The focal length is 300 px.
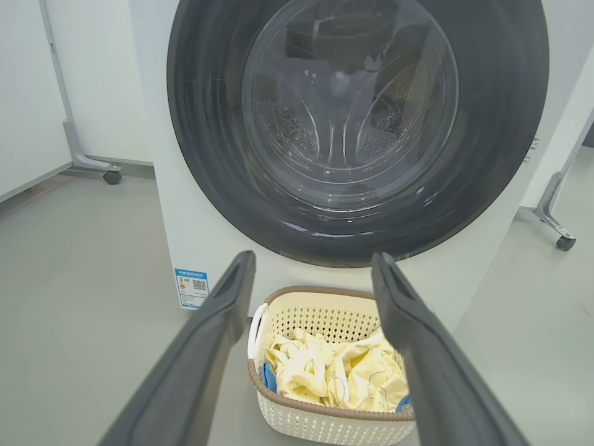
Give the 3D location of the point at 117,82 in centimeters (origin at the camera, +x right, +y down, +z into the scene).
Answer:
(-62.2, -49.0, 106.3)

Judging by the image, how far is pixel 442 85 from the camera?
1.222 ft

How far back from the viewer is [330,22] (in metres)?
0.37

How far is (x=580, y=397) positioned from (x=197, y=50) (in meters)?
0.89

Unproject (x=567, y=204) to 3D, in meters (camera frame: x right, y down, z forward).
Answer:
(1.305, -0.090, 1.378)

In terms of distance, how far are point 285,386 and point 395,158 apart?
1.241 feet

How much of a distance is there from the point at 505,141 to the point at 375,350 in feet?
1.17

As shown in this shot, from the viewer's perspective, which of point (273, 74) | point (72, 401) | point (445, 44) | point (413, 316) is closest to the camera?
point (413, 316)

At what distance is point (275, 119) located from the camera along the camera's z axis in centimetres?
45.3

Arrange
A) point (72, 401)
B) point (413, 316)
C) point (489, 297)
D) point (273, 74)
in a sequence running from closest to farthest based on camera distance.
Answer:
point (413, 316)
point (273, 74)
point (72, 401)
point (489, 297)

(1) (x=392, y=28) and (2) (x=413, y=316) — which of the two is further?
(1) (x=392, y=28)

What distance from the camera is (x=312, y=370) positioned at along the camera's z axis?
494 millimetres

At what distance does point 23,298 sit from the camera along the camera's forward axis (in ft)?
2.24

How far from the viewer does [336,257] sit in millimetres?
486

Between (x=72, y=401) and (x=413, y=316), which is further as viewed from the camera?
(x=72, y=401)

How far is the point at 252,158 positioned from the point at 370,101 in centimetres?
19.1

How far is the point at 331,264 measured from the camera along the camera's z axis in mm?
497

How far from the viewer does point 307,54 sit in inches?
15.83

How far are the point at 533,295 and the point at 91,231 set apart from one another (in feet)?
4.16

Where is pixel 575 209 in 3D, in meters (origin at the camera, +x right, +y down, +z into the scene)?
(1.288, -0.060, 1.320)

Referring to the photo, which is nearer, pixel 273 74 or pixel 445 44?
pixel 445 44

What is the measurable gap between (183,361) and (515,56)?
42.5 cm

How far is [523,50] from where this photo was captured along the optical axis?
311mm
